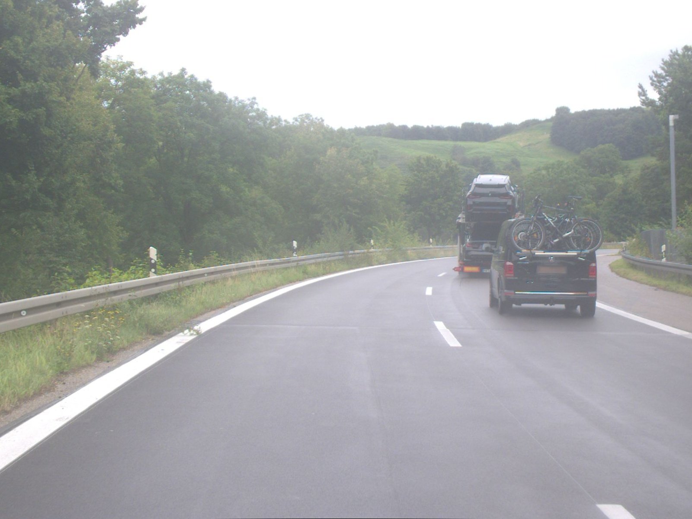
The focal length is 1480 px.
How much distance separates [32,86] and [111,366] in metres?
14.3

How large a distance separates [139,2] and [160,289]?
937 inches

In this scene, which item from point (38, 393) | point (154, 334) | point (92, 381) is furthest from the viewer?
point (154, 334)

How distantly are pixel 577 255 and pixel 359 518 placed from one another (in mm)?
19350

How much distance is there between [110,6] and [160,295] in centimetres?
2456

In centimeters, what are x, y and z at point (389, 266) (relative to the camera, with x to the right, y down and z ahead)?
(209, 32, 7083)

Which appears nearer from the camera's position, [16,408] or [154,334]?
[16,408]

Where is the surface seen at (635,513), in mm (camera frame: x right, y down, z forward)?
(1654, 1442, 8490)

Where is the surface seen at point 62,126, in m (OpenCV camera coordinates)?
(-5.64, -2.62, 29.41)

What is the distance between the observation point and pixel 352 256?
64632mm

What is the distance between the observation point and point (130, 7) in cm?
4780

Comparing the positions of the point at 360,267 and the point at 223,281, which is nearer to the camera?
the point at 223,281

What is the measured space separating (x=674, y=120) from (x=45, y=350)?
184 ft

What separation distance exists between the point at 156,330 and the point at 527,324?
826 centimetres

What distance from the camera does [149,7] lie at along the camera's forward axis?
4723 cm

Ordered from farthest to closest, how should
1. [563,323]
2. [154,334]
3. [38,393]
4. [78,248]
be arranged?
1. [78,248]
2. [563,323]
3. [154,334]
4. [38,393]

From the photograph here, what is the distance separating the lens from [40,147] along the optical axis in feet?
102

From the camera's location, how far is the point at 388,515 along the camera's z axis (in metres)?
8.16

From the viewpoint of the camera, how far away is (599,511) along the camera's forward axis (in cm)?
849

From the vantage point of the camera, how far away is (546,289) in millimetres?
27433

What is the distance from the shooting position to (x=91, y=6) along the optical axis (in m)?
47.3

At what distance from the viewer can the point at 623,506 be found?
8.58m

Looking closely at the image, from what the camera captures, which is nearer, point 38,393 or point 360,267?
point 38,393
